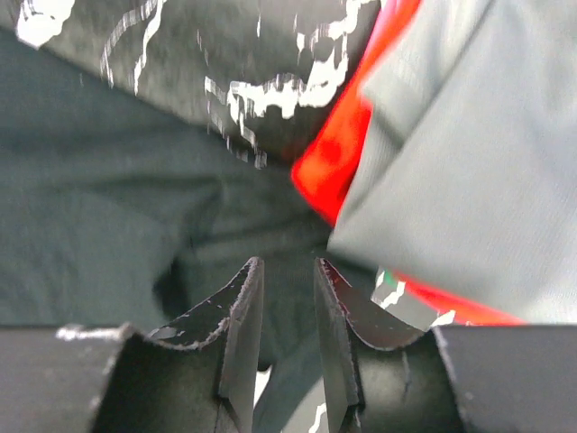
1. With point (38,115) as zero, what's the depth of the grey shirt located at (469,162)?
-2.0 in.
